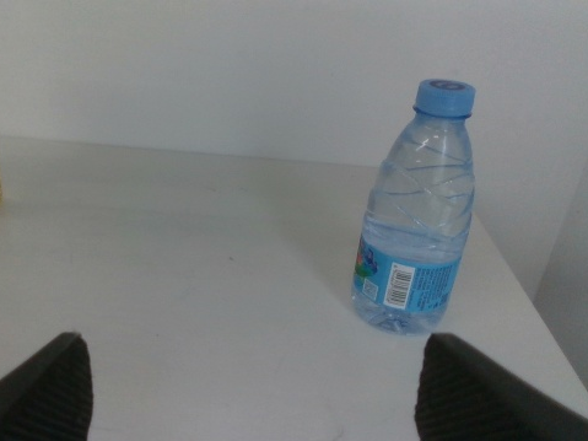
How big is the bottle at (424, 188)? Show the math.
Actual size ≈ 16.8 cm
Opposite edges: (388, 330), (453, 81)
Size in the image = √((453 - 388)² + (330 - 81)²) = 257 px
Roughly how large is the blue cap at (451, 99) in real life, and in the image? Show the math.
Actual size ≈ 3.0 cm
Opposite edges: (418, 94), (472, 103)
Size in the image = √((472 - 418)² + (103 - 94)²) = 55 px
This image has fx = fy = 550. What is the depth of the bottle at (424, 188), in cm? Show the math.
Depth = focal length · actual size / size in the image = 550 · 16.8 / 257 = 36.0 cm
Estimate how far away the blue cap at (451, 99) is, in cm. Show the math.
Depth = focal length · actual size / size in the image = 550 · 3.0 / 55 = 30.0 cm
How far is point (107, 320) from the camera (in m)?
0.38
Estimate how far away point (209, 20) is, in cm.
58.3
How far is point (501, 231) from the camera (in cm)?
69.2
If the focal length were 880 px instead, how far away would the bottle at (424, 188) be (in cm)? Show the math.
Depth = focal length · actual size / size in the image = 880 · 16.8 / 257 = 57.5 cm
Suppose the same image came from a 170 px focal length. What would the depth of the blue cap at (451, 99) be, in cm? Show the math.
Depth = focal length · actual size / size in the image = 170 · 3.0 / 55 = 9.3 cm
